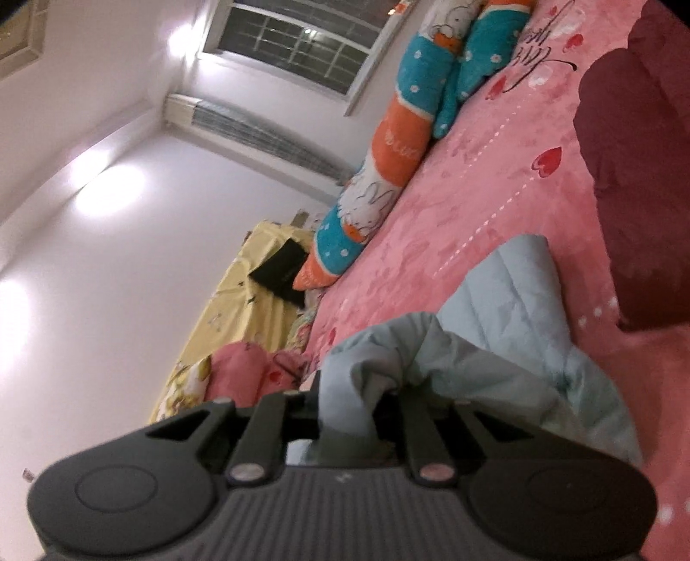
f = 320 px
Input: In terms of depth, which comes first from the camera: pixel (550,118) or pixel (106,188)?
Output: Pixel (550,118), I think.
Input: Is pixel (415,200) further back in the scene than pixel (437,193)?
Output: Yes
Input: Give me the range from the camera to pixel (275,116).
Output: I'd estimate 219 centimeters.
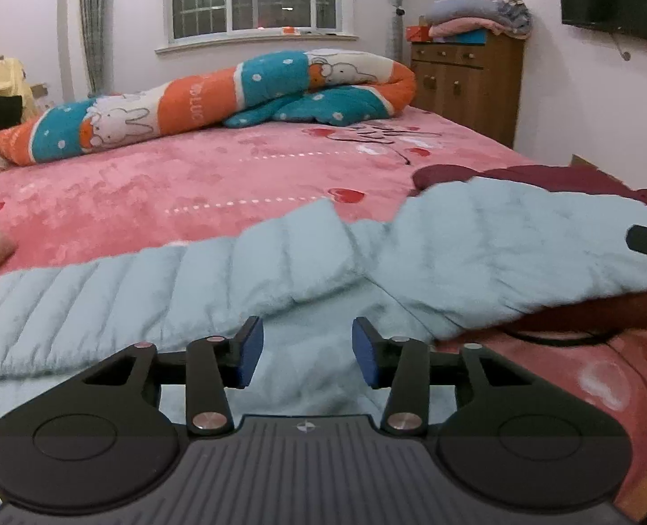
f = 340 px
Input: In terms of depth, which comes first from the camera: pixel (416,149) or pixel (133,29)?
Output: Pixel (416,149), I think.
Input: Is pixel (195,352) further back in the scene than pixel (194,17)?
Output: No
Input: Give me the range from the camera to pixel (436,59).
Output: I'd estimate 163 centimeters.
